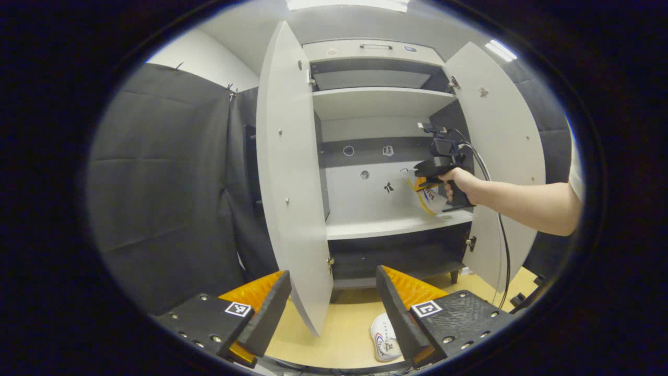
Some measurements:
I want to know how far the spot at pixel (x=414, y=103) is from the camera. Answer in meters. around 0.476 m
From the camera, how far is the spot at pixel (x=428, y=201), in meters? around 0.488 m
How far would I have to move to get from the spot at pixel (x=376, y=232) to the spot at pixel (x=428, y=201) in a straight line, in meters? around 0.223 m
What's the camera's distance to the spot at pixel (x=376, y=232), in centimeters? around 43.3 cm
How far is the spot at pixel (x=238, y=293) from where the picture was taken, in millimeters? around 85 mm
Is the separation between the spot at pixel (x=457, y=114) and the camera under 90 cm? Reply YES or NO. YES
